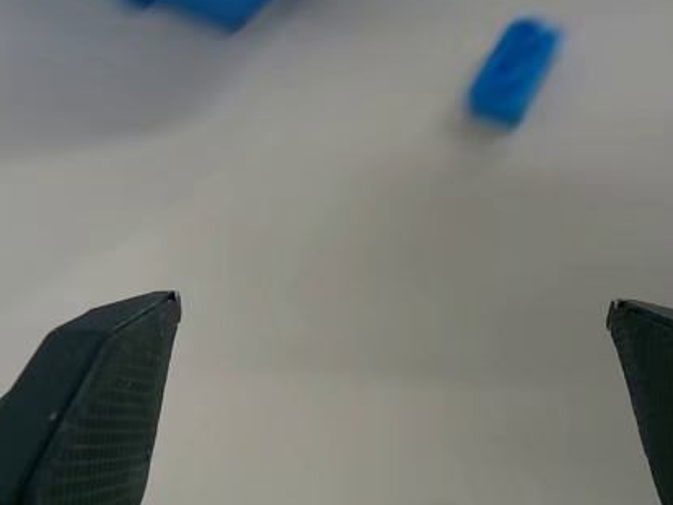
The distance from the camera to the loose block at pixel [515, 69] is 19 cm.
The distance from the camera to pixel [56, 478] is 6 cm.
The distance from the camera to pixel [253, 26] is 23 cm.
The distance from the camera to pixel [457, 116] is 19 cm.
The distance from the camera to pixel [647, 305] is 9 cm.
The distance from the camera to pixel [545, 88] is 19 cm.
